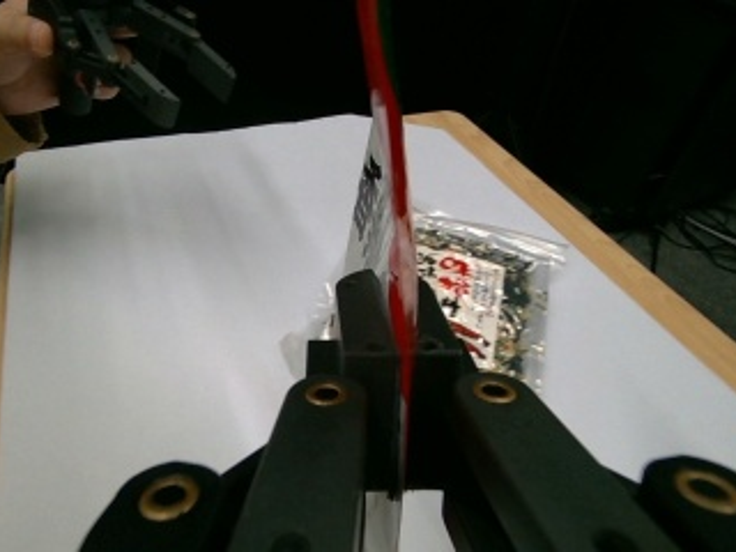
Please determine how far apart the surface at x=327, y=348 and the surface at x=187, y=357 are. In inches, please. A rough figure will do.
12 in
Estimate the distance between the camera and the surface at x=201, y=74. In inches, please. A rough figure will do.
14 in
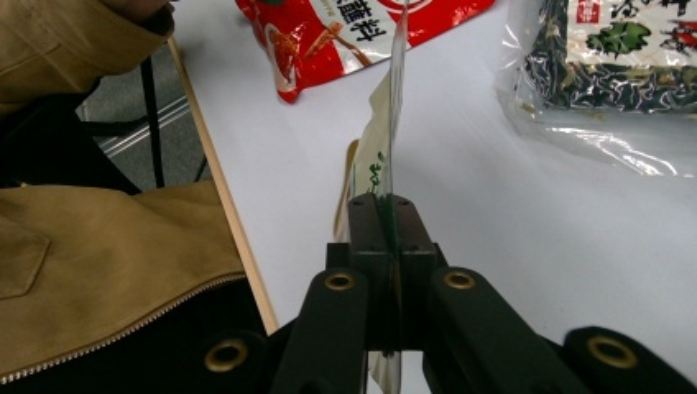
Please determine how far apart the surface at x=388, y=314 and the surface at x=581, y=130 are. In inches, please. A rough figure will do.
8 in
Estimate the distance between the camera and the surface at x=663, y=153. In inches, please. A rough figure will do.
8 in
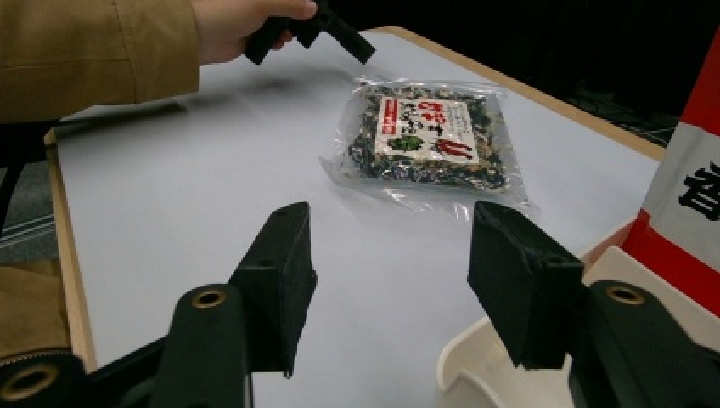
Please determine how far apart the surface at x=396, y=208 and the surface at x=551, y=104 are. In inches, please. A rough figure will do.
13 in
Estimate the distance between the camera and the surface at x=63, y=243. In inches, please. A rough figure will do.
12 in
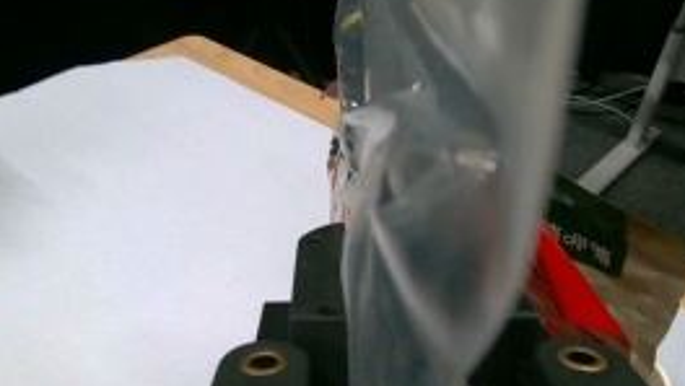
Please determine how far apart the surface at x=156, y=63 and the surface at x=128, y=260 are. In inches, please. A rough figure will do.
14 in
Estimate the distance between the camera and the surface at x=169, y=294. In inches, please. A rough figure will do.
16 in
